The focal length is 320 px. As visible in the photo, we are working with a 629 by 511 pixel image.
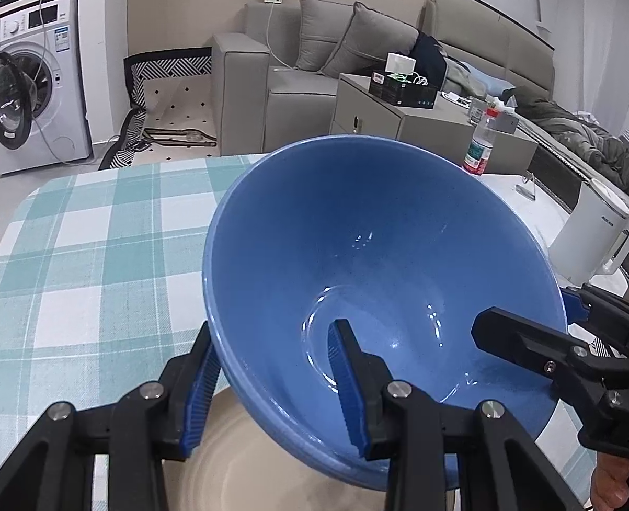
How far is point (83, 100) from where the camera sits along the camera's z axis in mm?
1070

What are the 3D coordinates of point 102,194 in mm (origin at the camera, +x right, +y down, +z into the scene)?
(-311, -89, 393)

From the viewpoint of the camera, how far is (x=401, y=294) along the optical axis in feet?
0.608

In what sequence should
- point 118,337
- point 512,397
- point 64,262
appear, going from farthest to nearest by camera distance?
1. point 64,262
2. point 118,337
3. point 512,397

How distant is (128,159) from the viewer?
1276mm

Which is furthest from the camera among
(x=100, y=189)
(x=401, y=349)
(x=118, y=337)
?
(x=100, y=189)

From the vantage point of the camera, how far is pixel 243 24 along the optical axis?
4.929ft

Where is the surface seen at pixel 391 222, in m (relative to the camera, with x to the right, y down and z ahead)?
(0.045, -0.019, 0.183)

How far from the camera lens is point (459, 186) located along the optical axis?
0.549 ft

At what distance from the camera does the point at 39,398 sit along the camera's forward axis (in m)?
0.180

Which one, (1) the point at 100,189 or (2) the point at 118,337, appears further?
(1) the point at 100,189

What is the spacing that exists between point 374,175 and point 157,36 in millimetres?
1954

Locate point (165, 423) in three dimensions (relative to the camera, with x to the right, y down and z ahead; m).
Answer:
(-0.035, 0.042, 0.064)

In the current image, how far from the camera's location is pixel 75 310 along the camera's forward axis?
25.4 cm

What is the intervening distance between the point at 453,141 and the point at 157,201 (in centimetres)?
82.1

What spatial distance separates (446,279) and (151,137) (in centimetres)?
171.3

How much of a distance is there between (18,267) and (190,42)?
1794mm

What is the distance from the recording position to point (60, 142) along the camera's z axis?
3.623 feet

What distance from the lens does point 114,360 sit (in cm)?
23.2

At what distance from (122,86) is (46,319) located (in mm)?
1659

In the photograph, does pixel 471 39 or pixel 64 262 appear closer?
pixel 64 262

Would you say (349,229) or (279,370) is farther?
(349,229)

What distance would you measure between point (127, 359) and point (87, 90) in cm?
144.1
